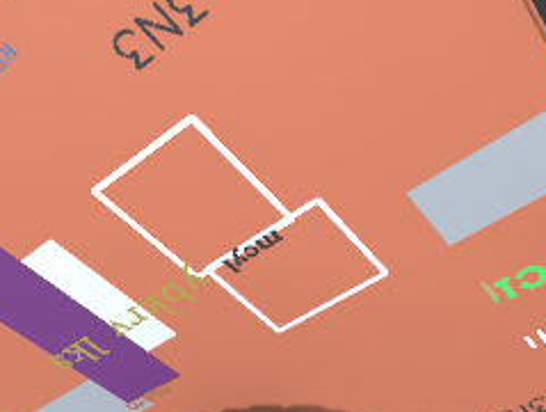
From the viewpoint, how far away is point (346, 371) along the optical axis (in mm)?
115

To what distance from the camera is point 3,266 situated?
0.324ft

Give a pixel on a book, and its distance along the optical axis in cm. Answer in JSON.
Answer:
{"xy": [282, 200], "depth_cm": 9.2}

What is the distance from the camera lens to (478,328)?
0.356 feet

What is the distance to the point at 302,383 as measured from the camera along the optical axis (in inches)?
4.62

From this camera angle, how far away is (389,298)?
0.341 feet

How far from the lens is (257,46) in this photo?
78 mm

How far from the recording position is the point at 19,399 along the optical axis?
119 millimetres
